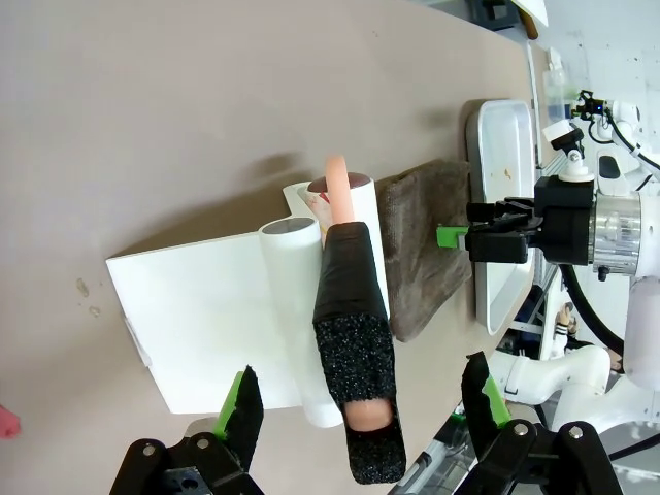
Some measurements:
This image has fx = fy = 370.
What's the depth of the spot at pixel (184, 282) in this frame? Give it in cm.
17.2 cm.
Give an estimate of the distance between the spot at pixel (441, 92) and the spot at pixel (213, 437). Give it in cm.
42.5 cm.
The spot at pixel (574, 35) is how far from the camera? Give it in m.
2.346 m.
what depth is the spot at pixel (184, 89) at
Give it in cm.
18.8 cm.
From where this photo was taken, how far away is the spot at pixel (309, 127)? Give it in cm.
26.2 cm.
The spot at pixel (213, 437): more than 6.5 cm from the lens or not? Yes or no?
Yes.
